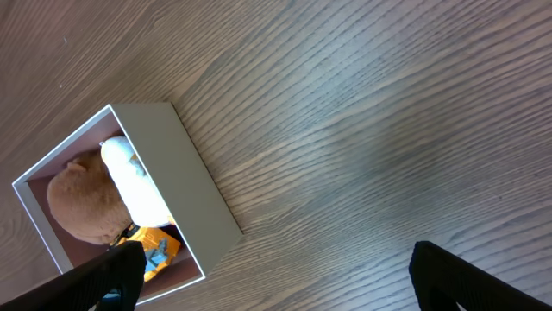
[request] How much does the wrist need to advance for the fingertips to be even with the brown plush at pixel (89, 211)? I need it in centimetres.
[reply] About 19.0 cm.
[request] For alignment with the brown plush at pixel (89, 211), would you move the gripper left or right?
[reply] left
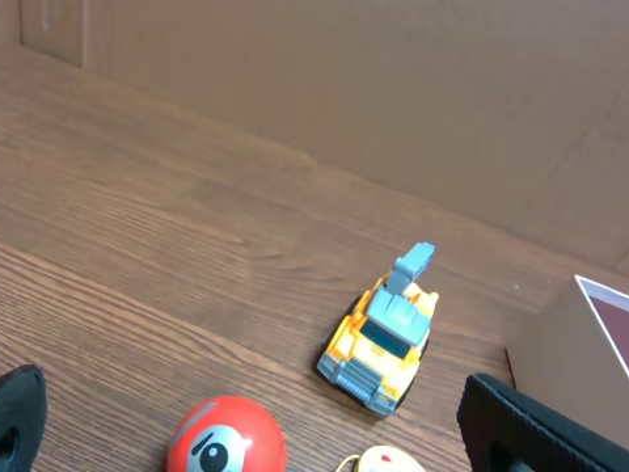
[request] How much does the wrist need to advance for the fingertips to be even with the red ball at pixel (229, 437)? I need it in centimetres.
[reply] About 6.2 cm.
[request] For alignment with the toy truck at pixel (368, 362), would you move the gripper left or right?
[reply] right
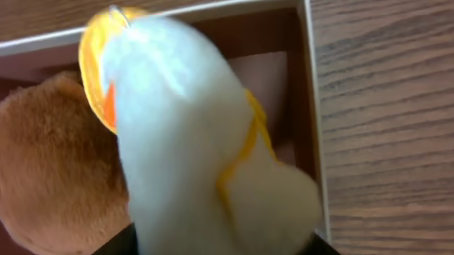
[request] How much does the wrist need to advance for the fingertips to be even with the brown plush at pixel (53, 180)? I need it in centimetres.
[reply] About 3.9 cm.
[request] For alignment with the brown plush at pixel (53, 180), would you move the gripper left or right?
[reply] left
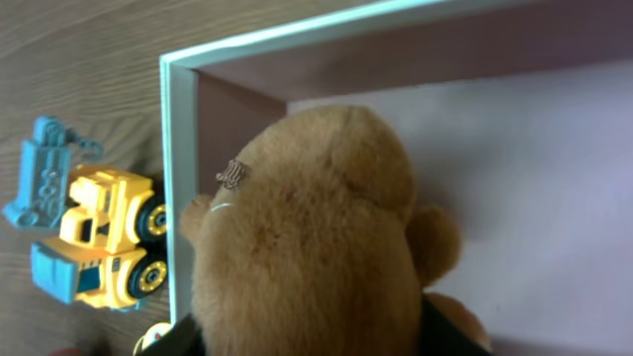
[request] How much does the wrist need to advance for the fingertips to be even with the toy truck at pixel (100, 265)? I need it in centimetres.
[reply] About 8.6 cm.
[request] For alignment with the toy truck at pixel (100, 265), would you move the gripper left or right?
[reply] left
